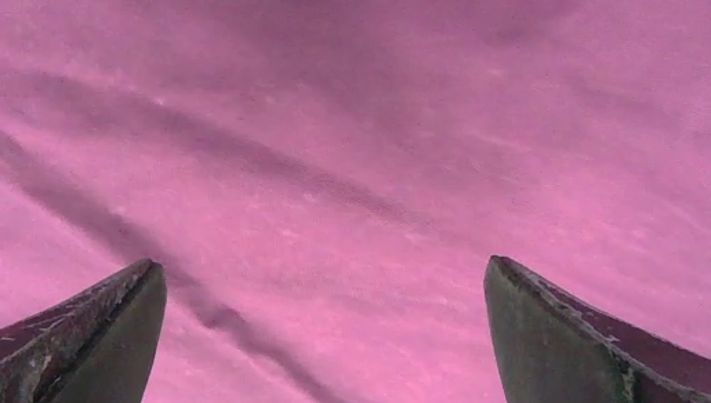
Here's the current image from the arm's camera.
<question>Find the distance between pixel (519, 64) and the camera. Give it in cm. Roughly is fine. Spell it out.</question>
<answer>Fifteen centimetres</answer>
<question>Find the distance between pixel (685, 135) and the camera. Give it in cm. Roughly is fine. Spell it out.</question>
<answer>Sixteen centimetres</answer>
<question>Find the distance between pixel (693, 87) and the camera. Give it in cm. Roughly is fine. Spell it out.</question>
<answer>Fifteen centimetres</answer>
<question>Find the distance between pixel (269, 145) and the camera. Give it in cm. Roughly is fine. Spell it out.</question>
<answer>Seventeen centimetres</answer>
